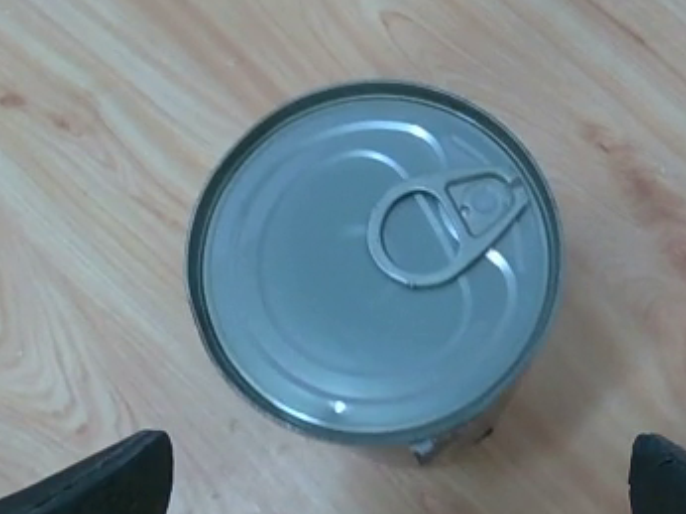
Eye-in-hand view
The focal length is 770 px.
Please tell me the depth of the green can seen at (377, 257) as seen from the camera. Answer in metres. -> 0.154
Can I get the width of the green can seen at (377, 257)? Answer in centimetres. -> 7.5
